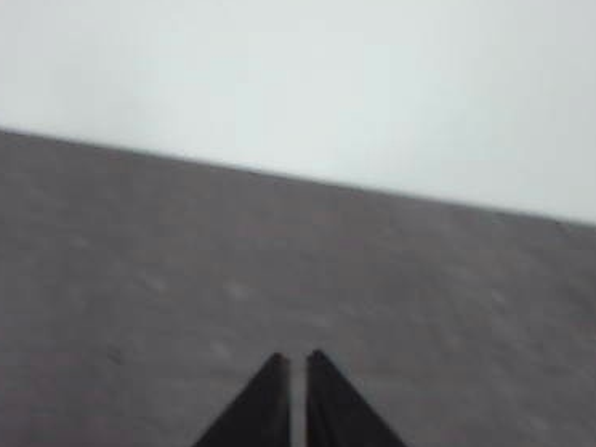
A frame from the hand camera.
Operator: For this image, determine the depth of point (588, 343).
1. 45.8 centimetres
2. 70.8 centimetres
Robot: 2.
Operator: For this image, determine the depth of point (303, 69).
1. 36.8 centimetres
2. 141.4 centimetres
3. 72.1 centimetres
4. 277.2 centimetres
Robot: 3.
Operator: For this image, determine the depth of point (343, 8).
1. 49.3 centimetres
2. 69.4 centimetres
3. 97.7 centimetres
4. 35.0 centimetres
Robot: 2.
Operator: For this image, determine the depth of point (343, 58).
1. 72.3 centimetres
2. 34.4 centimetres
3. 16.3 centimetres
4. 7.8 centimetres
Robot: 1.
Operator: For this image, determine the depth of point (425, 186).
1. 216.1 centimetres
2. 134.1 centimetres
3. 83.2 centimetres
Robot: 3.
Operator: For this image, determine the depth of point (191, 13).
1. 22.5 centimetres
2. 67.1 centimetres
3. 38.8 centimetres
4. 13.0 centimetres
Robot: 2.
